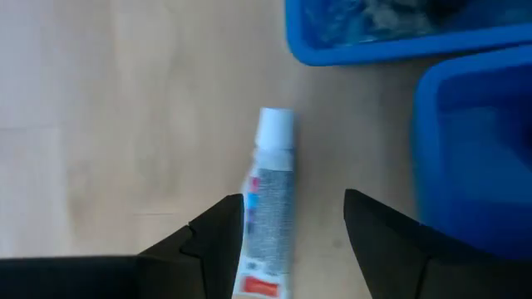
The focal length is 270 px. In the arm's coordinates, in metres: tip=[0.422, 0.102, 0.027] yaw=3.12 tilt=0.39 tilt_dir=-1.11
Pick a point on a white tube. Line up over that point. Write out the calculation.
White tube: at (268, 199)
Going straight down, the gripper lands at: (298, 189)
Gap right in the picture: about -0.015 m
Gap up in the picture: about -0.004 m
Picture right, in the arm's axes = (cos(yaw), sin(yaw)) = (cos(3.12), sin(3.12)) = (-1.000, 0.022)
Picture up, in the arm's axes = (-sin(yaw), cos(yaw)) = (-0.022, -1.000)
Move = gap right * picture right + gap up * picture up = -0.015 * (-1.000, 0.022) + (-0.004) * (-0.022, -1.000) = (0.015, 0.004) m
Goal = tip + move = (0.422, 0.102) + (0.015, 0.004) = (0.437, 0.106) m
Length of the move = sqrt(0.015^2 + 0.004^2) = 0.016 m
Lined up before moving (within 0.02 m)? 0.016 < 0.02, so yes
